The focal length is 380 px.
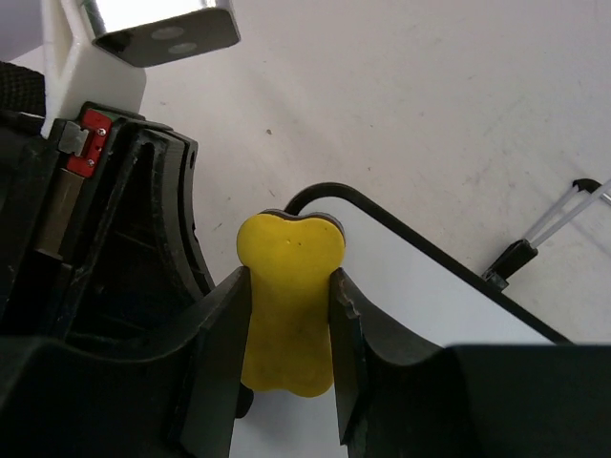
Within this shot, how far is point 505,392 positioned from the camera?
0.032 metres

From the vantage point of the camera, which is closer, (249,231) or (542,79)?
(249,231)

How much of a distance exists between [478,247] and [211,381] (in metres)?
0.296

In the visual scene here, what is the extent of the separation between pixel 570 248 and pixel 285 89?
0.307 meters

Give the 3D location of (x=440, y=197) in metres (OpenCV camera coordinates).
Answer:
(0.124, -0.034, 0.343)

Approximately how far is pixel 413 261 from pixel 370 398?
128 mm

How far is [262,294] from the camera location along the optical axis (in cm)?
14.2

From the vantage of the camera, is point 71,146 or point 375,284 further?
point 375,284

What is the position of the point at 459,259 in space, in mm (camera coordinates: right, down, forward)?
(134, 21, 324)

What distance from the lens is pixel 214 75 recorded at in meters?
0.400

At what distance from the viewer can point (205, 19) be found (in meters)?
0.114

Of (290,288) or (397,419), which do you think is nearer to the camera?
(397,419)

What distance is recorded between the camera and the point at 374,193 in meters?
0.347

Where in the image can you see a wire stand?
(509, 260)

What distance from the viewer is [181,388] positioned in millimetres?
66

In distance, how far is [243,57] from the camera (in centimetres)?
40.5

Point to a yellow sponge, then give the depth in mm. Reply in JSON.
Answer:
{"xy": [286, 296], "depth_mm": 141}

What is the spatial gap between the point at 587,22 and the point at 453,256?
0.309 meters

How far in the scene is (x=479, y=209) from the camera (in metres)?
0.337
